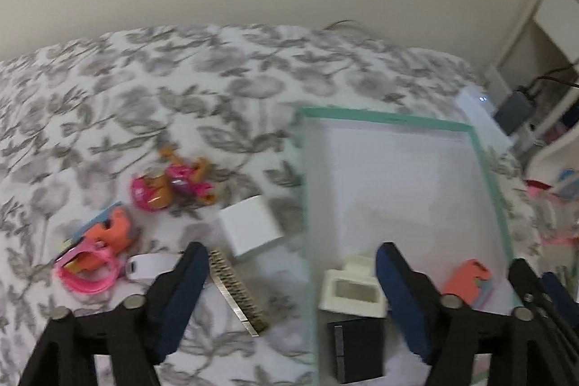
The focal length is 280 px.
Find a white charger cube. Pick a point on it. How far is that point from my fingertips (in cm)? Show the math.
Where the fingertips would meet: at (289, 246), depth ≈ 13.1 cm
White charger cube: at (250, 225), depth ≈ 22.2 cm
Ahead = object depth - fingertip depth = 22.2 - 13.1 = 9.1 cm
Right of the fingertips ≈ -3.2 cm
Down from the fingertips ≈ 0.7 cm
Straight-line distance = √(ahead² + right² + down²) = √(9.1² + (-3.2)² + 0.7²) = 9.7 cm
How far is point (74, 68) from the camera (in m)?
0.34
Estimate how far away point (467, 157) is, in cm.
31.4
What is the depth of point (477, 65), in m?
0.48
